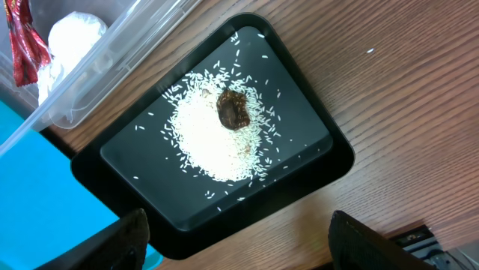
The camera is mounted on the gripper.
How far must I translate sideways so my jaws align with the red wrapper? Use millimeters. Answer: Left by 202 mm
The red wrapper: how far above or below the gripper axis, as the wrist camera sees it? Use millimeters. Answer: Up by 43 mm
Moving forward 70 mm along where it's aimed, does the hand stay short of the red wrapper? Answer: Yep
